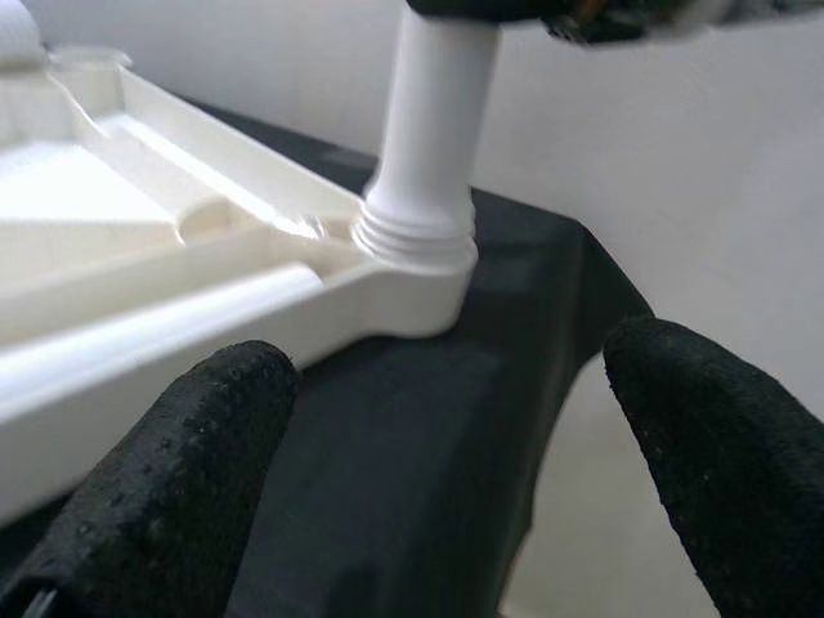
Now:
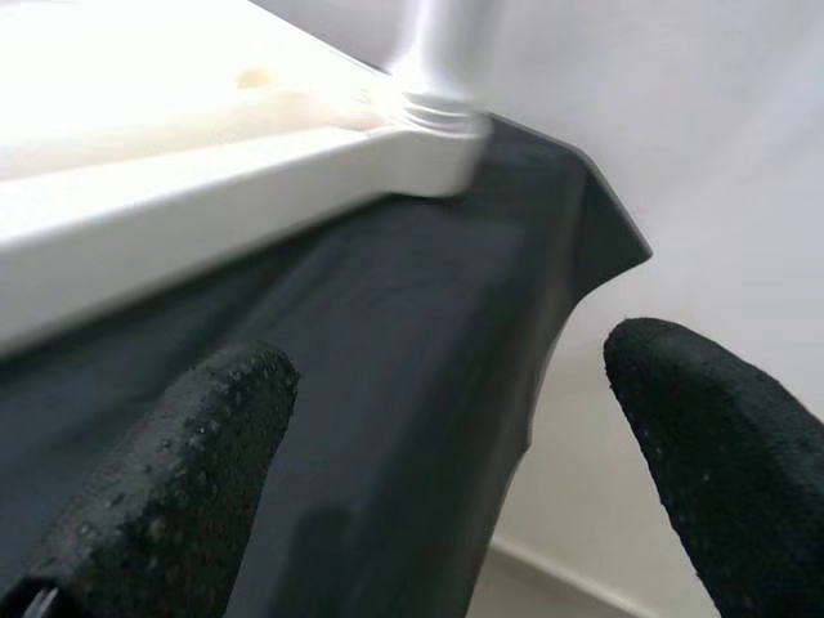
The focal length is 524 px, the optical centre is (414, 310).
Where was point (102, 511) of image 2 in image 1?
on the gripper
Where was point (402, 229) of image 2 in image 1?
[383, 378]
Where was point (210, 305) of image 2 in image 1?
hidden
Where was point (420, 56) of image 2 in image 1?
[394, 182]
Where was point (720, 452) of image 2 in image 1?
on the gripper
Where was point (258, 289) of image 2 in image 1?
hidden
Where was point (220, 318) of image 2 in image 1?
hidden
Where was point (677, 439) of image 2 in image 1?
on the gripper
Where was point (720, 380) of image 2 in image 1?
on the gripper
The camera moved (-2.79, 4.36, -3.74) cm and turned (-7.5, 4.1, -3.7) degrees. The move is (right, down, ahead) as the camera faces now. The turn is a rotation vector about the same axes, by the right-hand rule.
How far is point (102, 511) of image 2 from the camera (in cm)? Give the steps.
Same point in image 1: it moves with the camera, so can't triangulate
Estimated depth ≈ 5.6 cm
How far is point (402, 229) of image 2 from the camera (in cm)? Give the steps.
Same point in image 1: (383, 378)
Lens distortion: small
Corrected for the turn = (383, 378) rotated by (7.5, -4.1, 3.7) degrees = (343, 306)
Shift in y = 306 - 229 = 77 px
Pixels from centre = 306 - 310 = -4 px
Depth = (focal length · move down - pixels from centre · move ahead) / shift = (524 · 4.36 - (-4) · (-3.74)) / 77 = (2284.64 - 14.96) / 77 = 2269.68 / 77 = 29.5 cm
